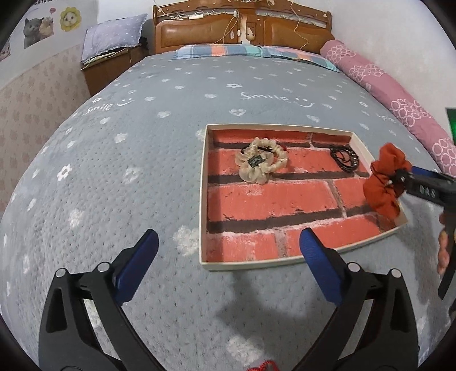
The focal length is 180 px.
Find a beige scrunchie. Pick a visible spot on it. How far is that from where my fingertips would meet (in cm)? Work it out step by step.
Where the fingertips would meet: at (227, 227), depth ≈ 13.1 cm
Beige scrunchie: at (257, 174), depth ≈ 25.7 cm
Ahead = object depth - fingertip depth = 25.7 - 13.1 = 12.6 cm
Right of the fingertips ≈ 4.3 cm
Down from the fingertips ≈ -4.6 cm
Straight-line distance = sqrt(ahead^2 + right^2 + down^2) = sqrt(12.6^2 + 4.3^2 + (-4.6)^2) = 14.1 cm
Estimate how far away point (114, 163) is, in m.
0.289
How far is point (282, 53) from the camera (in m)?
1.040
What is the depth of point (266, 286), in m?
0.168
